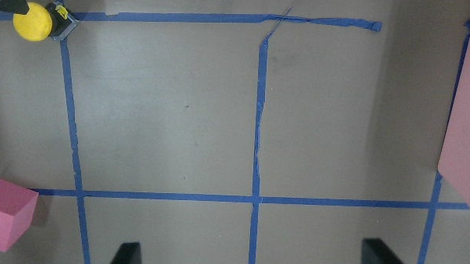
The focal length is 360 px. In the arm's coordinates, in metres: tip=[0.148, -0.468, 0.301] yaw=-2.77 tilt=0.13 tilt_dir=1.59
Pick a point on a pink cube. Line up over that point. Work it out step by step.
Pink cube: at (3, 209)
Going straight down, the gripper lands at: (243, 110)
Offset right in the picture ≈ -0.307 m
Offset up in the picture ≈ -0.115 m
Picture right, in the arm's axes = (cos(yaw), sin(yaw)) = (cos(-2.77), sin(-2.77)) = (-0.932, -0.363)
Picture up, in the arm's axes = (-sin(yaw), cos(yaw)) = (0.363, -0.932)
Move = offset right * picture right + offset up * picture up = -0.307 * (-0.932, -0.363) + (-0.115) * (0.363, -0.932) = (0.244, 0.219) m
Target = tip + move = (0.148, -0.468) + (0.244, 0.219) = (0.392, -0.249) m
Distance to move = sqrt(0.244^2 + 0.219^2) = 0.328 m
Lined up to begin with (within 0.02 m)? 0.328 >= 0.02, so no
